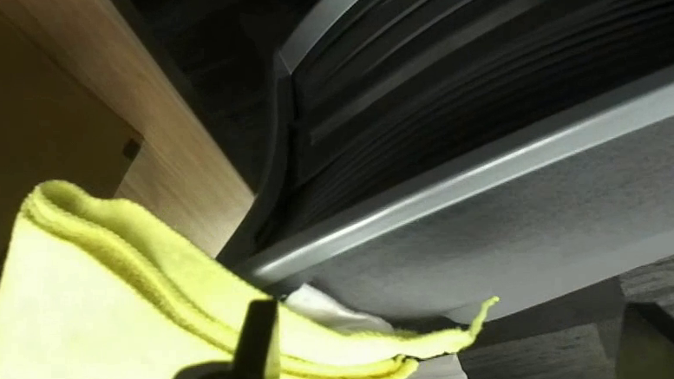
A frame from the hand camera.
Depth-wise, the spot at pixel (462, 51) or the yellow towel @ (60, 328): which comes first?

the yellow towel @ (60, 328)

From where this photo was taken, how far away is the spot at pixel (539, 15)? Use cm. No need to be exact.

57 centimetres

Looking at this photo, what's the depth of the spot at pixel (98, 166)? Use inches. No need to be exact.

22 inches

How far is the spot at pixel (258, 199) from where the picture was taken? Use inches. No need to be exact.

23 inches

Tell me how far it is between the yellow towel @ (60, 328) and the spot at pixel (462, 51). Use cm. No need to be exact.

45 centimetres

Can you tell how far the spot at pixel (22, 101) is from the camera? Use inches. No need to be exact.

20 inches

